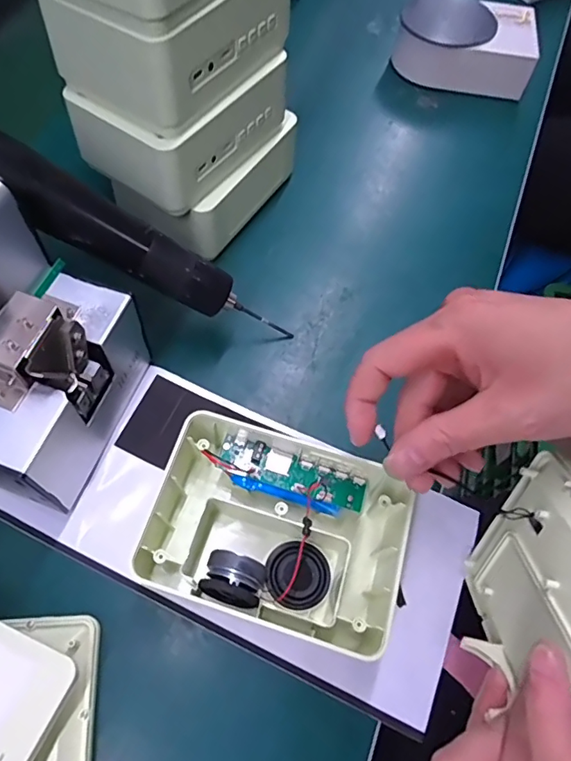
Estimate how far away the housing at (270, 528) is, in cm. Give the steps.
Opposite edges: (159, 490), (402, 571)
Real size ≈ 15.8 cm
Size in the image = sqrt((402 - 159)^2 + (571 - 490)^2) = 256 px
Focal length ≈ 500 px
Distance from the camera = focal length * real size / size in the image = 500 * 15.8 / 256 = 30.9 cm
